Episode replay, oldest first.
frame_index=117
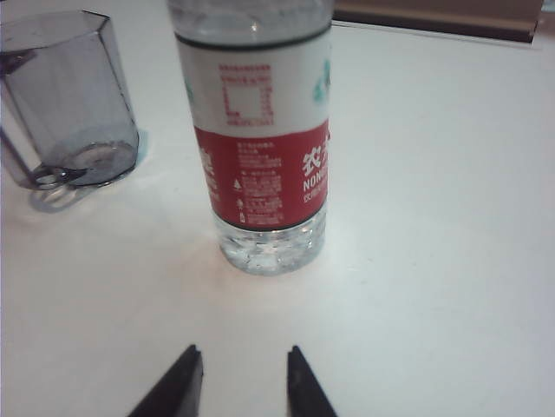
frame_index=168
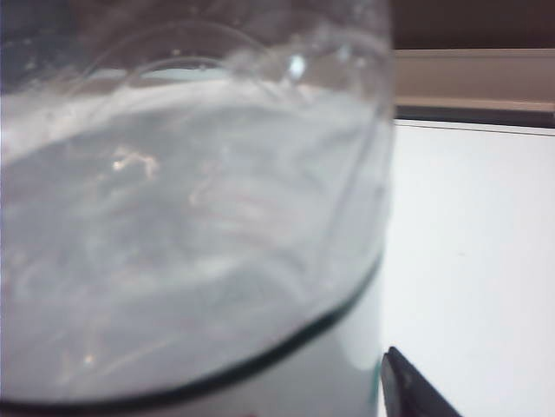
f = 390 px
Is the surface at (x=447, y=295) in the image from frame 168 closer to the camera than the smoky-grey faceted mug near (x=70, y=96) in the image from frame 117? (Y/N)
Y.

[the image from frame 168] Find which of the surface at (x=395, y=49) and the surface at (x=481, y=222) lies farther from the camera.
The surface at (x=395, y=49).

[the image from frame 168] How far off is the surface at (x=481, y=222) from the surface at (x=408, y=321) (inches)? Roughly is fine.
4 inches.

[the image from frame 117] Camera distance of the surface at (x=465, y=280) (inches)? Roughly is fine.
8 inches.

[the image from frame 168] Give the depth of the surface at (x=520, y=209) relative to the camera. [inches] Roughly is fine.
10 inches.

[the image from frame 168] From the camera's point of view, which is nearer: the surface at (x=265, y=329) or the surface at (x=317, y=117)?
The surface at (x=265, y=329).

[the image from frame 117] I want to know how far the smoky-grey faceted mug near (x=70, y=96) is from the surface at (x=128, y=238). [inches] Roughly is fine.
4 inches.

